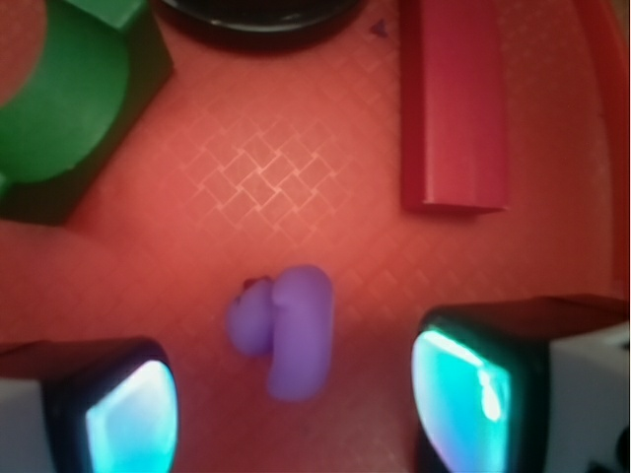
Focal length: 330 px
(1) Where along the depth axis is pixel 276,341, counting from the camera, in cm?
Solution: Looking through the camera, pixel 276,341 is about 7.3 centimeters away.
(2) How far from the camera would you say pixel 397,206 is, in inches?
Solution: The range from the camera to pixel 397,206 is 4.3 inches.
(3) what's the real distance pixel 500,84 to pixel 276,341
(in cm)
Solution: The segment joining pixel 500,84 and pixel 276,341 has a length of 10.3 centimeters.
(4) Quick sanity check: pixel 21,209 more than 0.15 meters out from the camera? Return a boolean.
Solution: False
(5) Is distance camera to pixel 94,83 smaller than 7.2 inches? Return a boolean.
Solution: True
